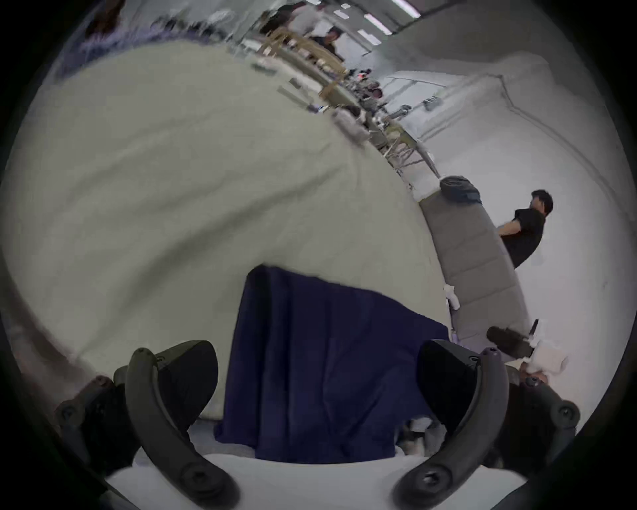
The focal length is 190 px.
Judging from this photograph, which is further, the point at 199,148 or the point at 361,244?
the point at 361,244

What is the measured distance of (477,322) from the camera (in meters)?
0.619

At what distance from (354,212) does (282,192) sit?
173mm

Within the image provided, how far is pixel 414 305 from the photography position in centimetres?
41.8

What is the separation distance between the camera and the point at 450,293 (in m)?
0.750

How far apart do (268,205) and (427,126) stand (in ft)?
13.495

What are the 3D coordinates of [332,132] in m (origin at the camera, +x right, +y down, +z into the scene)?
(0.046, -0.399, 0.529)

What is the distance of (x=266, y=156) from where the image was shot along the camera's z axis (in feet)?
0.839

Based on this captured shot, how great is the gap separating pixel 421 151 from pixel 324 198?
1.327 m

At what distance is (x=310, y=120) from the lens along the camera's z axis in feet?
1.481

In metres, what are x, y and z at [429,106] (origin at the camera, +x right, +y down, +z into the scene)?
(2.255, -3.042, 2.604)

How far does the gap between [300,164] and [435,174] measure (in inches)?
57.95

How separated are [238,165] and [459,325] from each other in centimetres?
100.1

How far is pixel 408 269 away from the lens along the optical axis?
18.51 inches

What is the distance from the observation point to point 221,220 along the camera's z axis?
172 mm

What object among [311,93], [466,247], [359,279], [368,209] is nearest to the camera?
[359,279]

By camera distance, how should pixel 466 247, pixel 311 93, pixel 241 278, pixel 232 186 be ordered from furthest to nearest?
pixel 466 247 > pixel 311 93 > pixel 232 186 > pixel 241 278

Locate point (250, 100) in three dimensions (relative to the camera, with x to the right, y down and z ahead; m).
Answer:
(-0.146, -0.334, 0.299)

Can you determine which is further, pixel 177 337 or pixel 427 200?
pixel 427 200

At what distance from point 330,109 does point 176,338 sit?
951mm

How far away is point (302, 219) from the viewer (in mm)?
253

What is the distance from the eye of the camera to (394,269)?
404 mm

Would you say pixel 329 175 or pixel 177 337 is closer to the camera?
pixel 177 337
